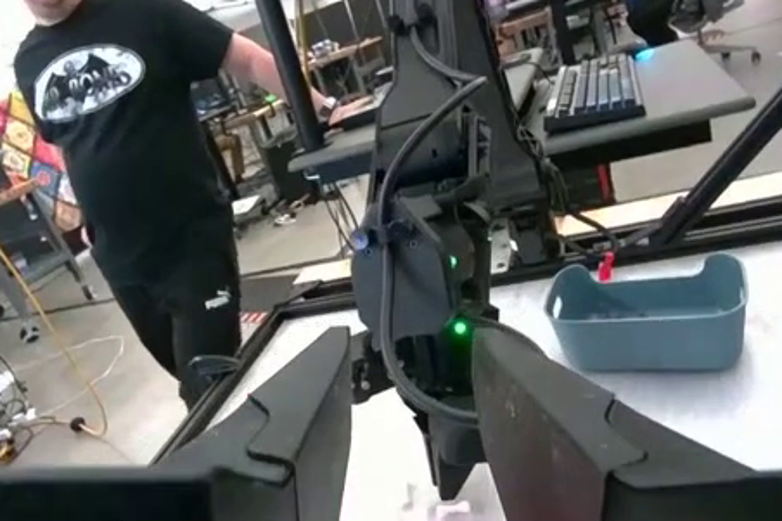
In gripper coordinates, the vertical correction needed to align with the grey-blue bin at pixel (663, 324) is 143 mm down.
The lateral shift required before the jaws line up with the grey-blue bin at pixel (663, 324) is 221 mm right.
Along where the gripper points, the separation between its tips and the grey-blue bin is 292 mm.
